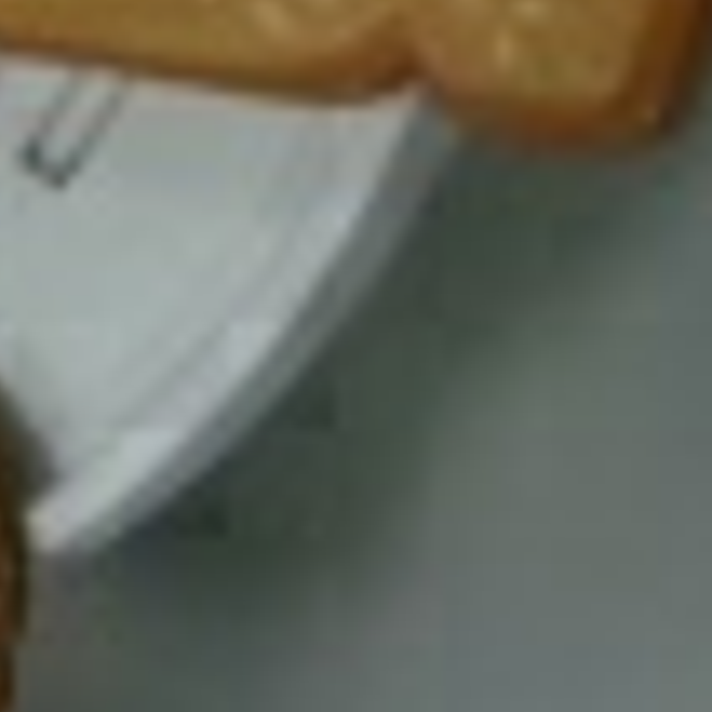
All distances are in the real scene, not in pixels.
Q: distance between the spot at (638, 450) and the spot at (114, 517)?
10.9 centimetres.
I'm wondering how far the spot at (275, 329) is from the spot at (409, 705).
14.0 centimetres.
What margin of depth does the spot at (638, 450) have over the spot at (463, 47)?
13.3 centimetres.
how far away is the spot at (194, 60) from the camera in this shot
19.9 centimetres.
